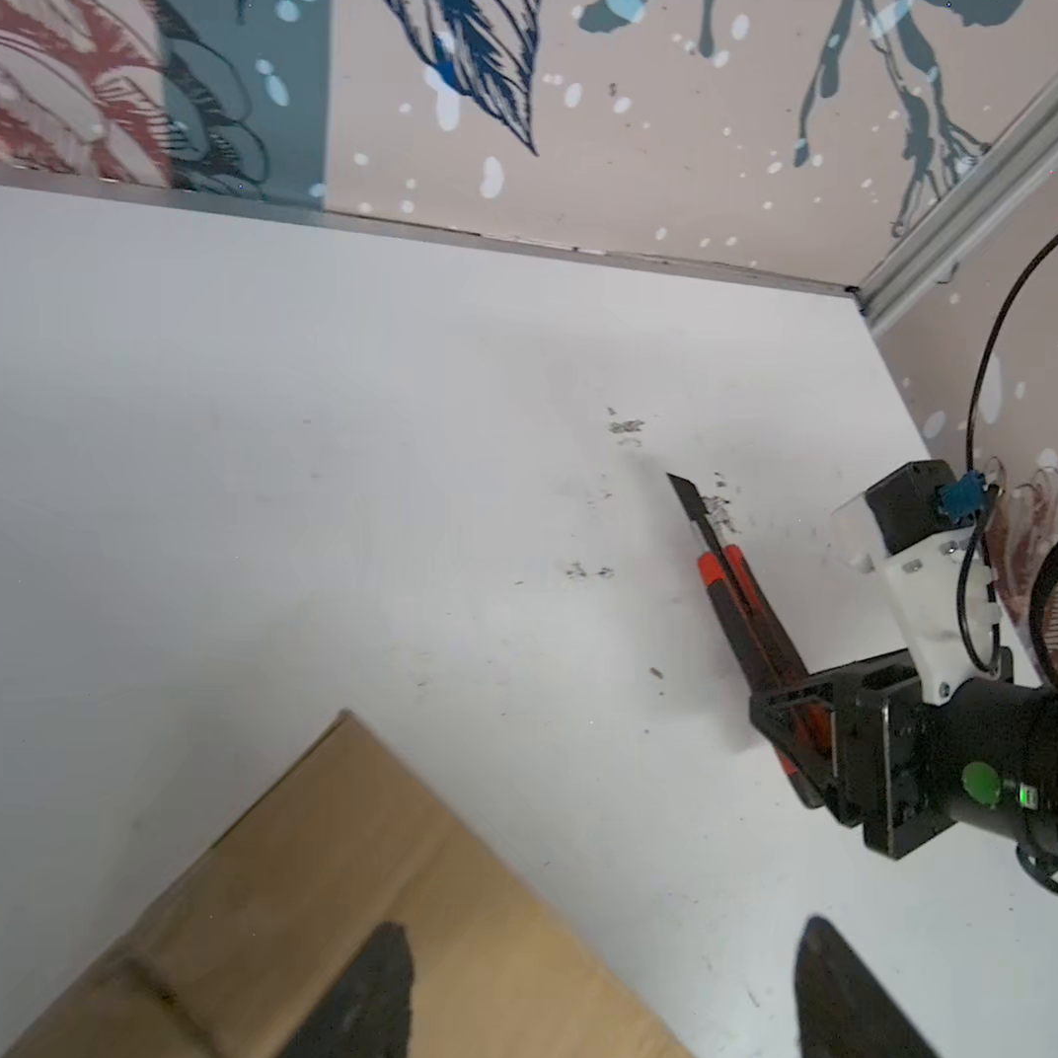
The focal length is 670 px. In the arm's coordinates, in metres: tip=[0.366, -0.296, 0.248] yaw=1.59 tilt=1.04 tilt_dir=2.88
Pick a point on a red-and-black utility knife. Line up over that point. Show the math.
Red-and-black utility knife: at (757, 636)
Where the gripper would land: (454, 956)
Gap right in the picture: about 0.184 m
Gap up in the picture: about 0.147 m
Picture right, in the arm's axes = (cos(yaw), sin(yaw)) = (cos(1.59), sin(1.59)) = (-0.019, 1.000)
Picture up, in the arm's axes = (-sin(yaw), cos(yaw)) = (-1.000, -0.019)
Move = gap right * picture right + gap up * picture up = 0.184 * (-0.019, 1.000) + 0.147 * (-1.000, -0.019) = (-0.150, 0.181) m
Target = tip + move = (0.366, -0.296) + (-0.150, 0.181) = (0.216, -0.115) m
Length of the move = sqrt((-0.150)^2 + 0.181^2) = 0.235 m
Already lined up (within 0.02 m)? 0.235 >= 0.02, so no
